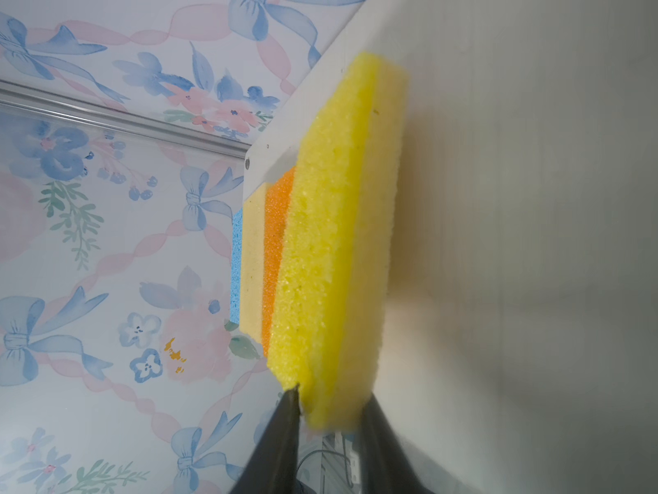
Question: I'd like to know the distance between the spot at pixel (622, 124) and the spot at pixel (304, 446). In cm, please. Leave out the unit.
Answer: 91.4

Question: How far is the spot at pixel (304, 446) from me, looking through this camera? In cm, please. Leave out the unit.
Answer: 77.9

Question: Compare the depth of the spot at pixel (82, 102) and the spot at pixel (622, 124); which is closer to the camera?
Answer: spot at pixel (622, 124)

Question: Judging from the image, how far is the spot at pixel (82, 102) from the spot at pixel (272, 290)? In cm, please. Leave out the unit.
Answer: 62.7

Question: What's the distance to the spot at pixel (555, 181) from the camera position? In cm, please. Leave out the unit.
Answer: 7.2

